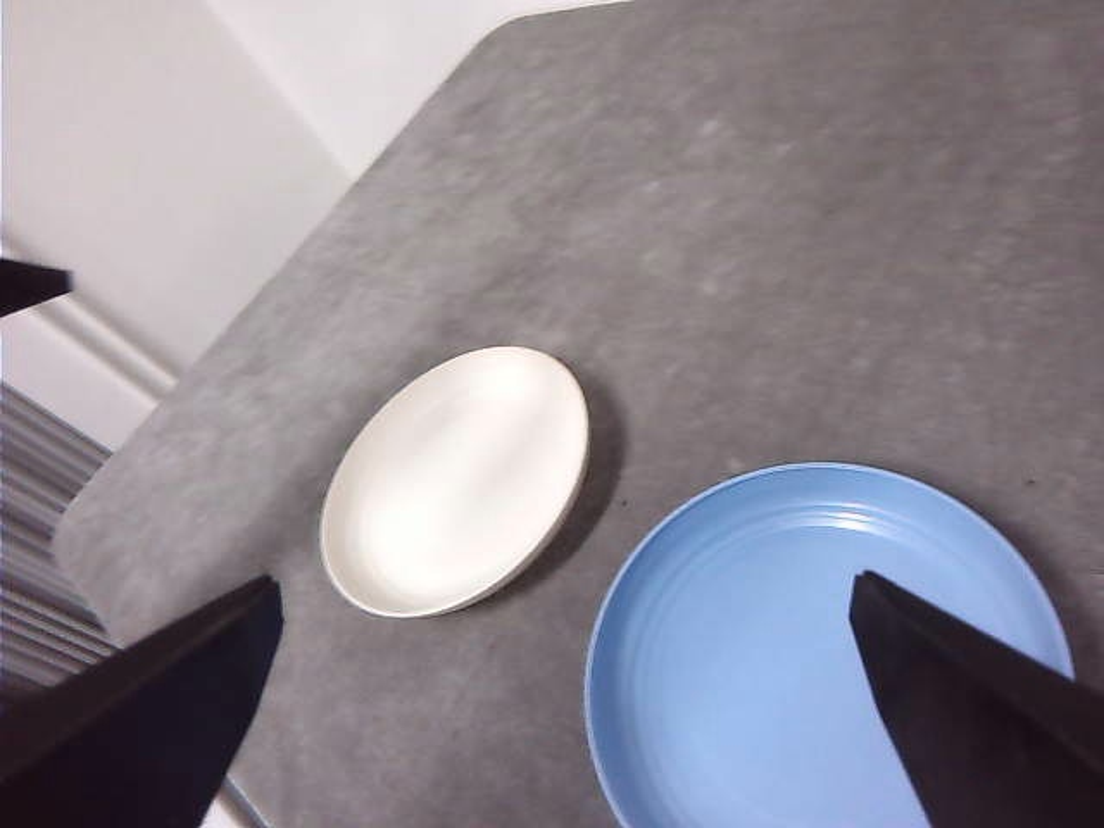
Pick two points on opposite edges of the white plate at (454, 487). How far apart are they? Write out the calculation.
Physical size ≈ 19.5 cm
Opposite edges: (344, 596), (569, 371)
Apparent size = √((569 - 344)² + (596 - 371)²) = 318 px
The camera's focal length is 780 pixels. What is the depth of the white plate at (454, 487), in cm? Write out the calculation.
Depth = focal length × physical size / apparent size = 780 × 19.5 / 318 = 47.8 cm
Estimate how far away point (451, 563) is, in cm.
47.5
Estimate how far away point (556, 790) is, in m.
0.373
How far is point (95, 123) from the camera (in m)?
1.197
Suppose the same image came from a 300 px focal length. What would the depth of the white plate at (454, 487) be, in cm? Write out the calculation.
Depth = focal length × physical size / apparent size = 300 × 19.5 / 318 = 18.4 cm
